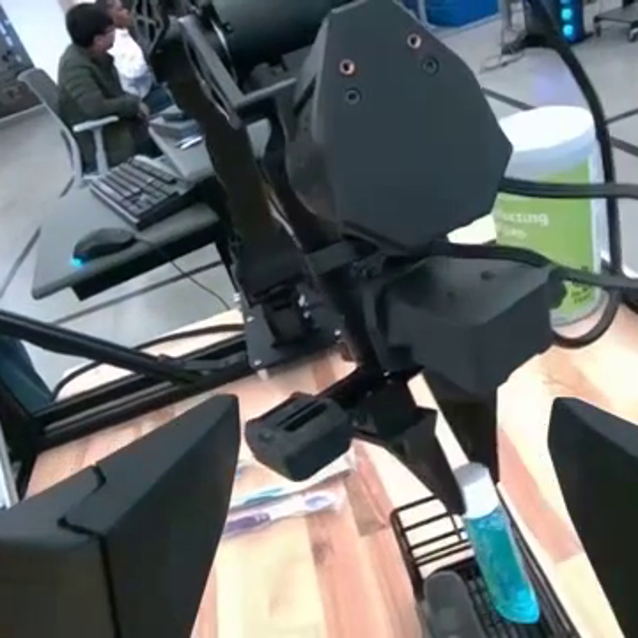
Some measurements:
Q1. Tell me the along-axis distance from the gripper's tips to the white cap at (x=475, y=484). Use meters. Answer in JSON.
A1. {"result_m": 0.154}

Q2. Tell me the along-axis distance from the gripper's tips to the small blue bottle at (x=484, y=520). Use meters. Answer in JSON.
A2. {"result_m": 0.148}

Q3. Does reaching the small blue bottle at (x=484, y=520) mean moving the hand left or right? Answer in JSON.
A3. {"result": "right"}

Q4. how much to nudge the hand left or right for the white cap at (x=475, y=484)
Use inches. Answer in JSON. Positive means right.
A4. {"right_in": 2.3}

